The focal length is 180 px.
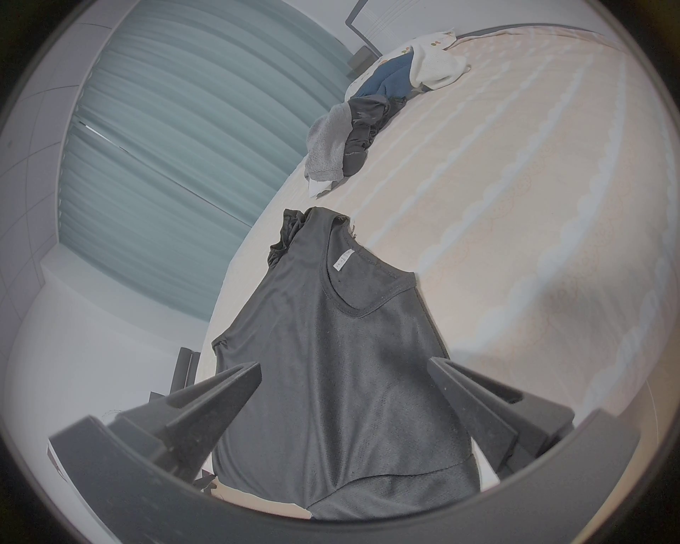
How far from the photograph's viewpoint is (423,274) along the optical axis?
14.5cm

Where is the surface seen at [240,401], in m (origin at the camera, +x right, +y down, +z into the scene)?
(-0.046, 0.060, 0.068)

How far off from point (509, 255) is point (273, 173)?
1.617 meters

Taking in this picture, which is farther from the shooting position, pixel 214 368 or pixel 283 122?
pixel 283 122

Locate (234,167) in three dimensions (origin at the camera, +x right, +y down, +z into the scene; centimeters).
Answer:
(-84.5, -83.7, 122.6)

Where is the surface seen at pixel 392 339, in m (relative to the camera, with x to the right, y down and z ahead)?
(0.041, 0.053, 0.135)

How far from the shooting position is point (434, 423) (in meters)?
0.084

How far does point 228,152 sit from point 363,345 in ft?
5.440

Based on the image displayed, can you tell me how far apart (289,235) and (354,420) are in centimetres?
36.6

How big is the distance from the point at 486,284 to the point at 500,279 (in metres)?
0.010

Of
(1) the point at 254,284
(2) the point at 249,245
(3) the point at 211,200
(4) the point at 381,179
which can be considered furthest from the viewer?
(3) the point at 211,200

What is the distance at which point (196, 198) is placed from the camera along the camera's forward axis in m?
1.273

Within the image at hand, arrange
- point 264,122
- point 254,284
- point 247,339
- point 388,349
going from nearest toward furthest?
point 388,349 → point 247,339 → point 254,284 → point 264,122

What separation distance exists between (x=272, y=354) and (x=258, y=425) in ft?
0.366

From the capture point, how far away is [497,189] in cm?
11.6

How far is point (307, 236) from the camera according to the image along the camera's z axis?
1.135 feet

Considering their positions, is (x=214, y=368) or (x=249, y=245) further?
(x=249, y=245)

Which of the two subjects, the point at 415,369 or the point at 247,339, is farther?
the point at 247,339

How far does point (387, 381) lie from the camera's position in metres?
0.122

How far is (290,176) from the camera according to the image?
1036 millimetres

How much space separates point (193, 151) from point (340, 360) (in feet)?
5.827

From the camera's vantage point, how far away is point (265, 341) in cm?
29.3

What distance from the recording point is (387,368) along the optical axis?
127mm
